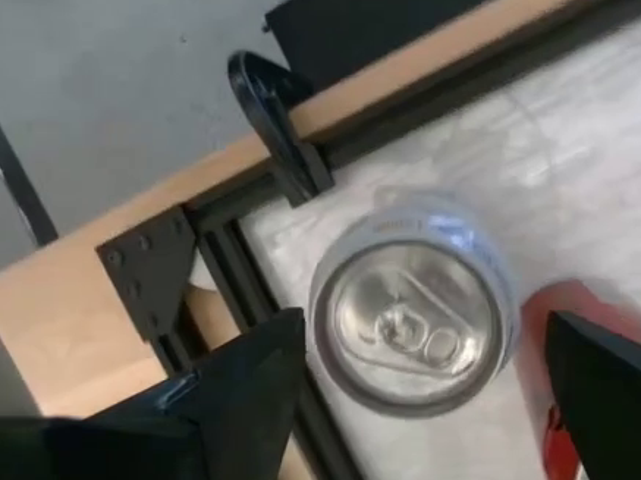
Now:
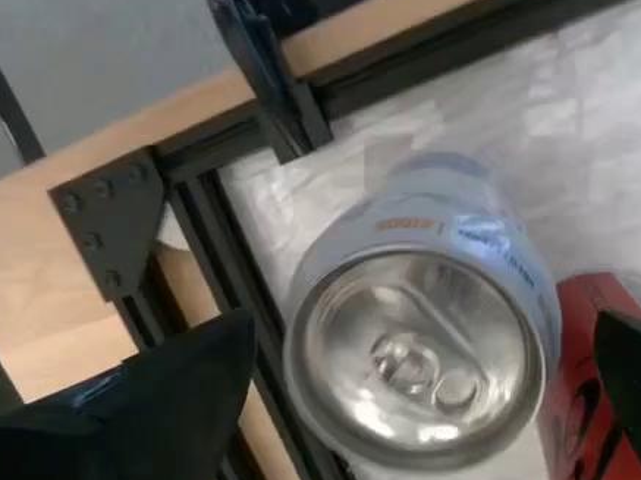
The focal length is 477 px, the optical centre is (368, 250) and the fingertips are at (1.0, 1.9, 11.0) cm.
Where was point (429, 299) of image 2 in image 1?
[416, 277]
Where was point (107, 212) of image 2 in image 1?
[147, 262]
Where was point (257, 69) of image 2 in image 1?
[270, 133]
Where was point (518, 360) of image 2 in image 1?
[486, 316]
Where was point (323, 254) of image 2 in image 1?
[335, 255]
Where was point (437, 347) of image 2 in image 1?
[425, 312]
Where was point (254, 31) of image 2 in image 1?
[267, 104]
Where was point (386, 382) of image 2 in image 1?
[389, 345]
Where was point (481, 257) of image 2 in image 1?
[453, 243]
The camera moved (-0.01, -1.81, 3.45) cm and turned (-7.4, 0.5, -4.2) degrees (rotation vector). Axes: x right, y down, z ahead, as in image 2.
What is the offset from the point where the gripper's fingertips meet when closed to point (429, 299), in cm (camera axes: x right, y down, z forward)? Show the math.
In image 1: (416, 277)
Lens distortion: small
With the camera's turn undone = (416, 277) rotated by (7.4, -0.5, 4.2) degrees = (412, 219)
Shift in y = 219 - 299 = -80 px
Pixels from centre = 219 - 250 = -31 px
Depth = (focal length * move down - pixels from centre * move ahead) / shift = (477 * (-1.81) - (-31) * 3.45) / (-80) = (-863.37 - (-106.95)) / (-80) = -756.42 / (-80) = 9.5 cm
Right of the camera = (x - centre x) * depth / focal length = (429 - 368) * 9.5 / 477 = 1.2 cm
Down from the camera = (y - centre y) * depth / focal length = (299 - 250) * 9.5 / 477 = 1.0 cm
From the fingertips = (right, down, depth) - fingertips = (1.2, 1.0, 9.5) - (1.0, 1.9, 11.0) = (0.2, -0.9, -1.5) cm
Would the fingertips close on that exact spot? maybe
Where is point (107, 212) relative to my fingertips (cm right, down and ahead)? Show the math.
In image 1: (147, 262)
Lens distortion: small
With the camera's turn undone = (147, 262) rotated by (7.4, -0.5, 4.2) degrees = (142, 184)
Shift in x = 142 - 107 = 35 px
Pixels from centre = 142 - 368 = -226 px
Depth = (focal length * move right - pixels from centre * move ahead) / shift = (477 * (-0.01) - (-226) * 3.45) / 35 = (-4.77 - (-779.7)) / 35 = 774.93 / 35 = 22.1 cm
Right of the camera = (x - centre x) * depth / focal length = (107 - 368) * 22.1 / 477 = -12.1 cm
Down from the camera = (y - centre y) * depth / focal length = (212 - 250) * 22.1 / 477 = -1.8 cm
From the fingertips = (right, down, depth) - fingertips = (-12.1, -1.8, 22.1) - (1.0, 1.9, 11.0) = (-13.1, -3.7, 11.1) cm
Would the fingertips close on that exact spot? no
